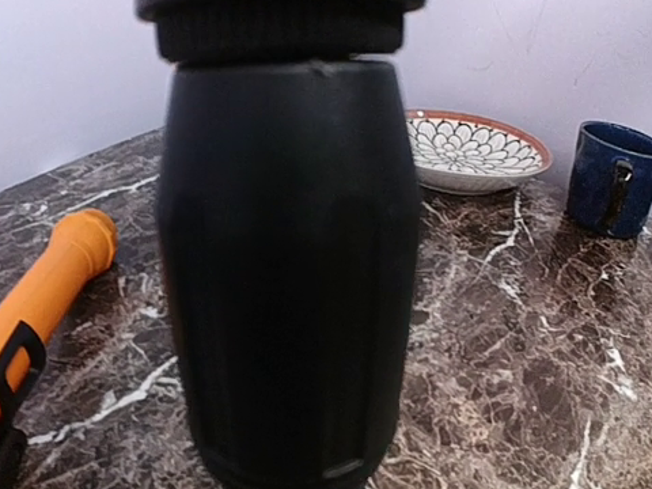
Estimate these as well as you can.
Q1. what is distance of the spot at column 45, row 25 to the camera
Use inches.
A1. Estimated at 17.8in.

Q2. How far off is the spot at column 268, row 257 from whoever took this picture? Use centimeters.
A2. The depth is 4.2cm.

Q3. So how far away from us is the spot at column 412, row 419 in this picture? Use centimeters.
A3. The camera is 22.0cm from the spot at column 412, row 419.

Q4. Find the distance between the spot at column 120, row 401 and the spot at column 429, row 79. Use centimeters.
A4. Somewhere around 53.8cm.

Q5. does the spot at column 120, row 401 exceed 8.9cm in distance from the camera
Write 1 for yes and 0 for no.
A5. 1

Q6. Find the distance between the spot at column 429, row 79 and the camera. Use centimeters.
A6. 58.9cm.

